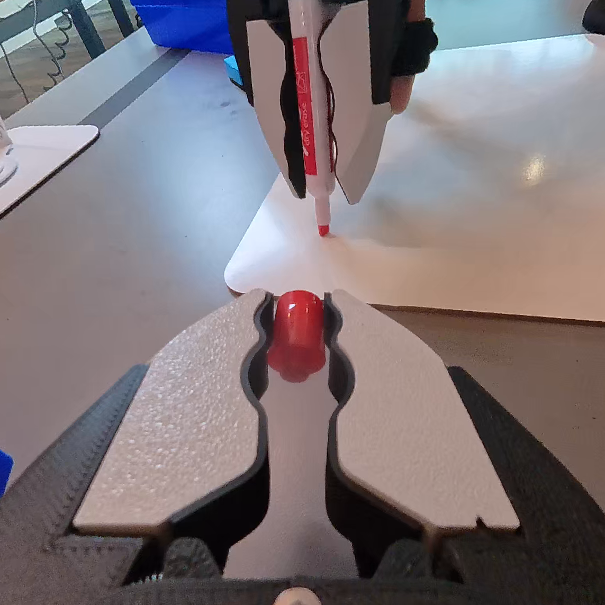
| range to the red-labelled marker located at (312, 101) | 22.4 centimetres |
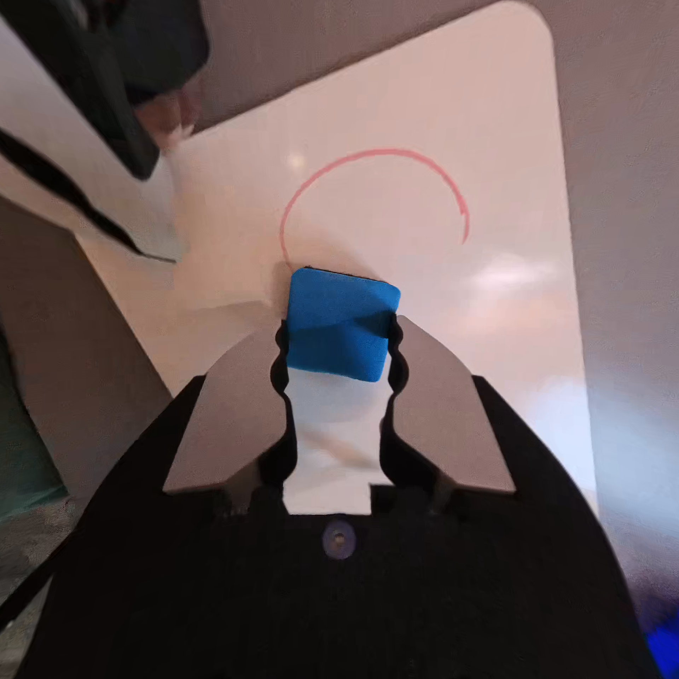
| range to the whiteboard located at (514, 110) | 12.7 centimetres |
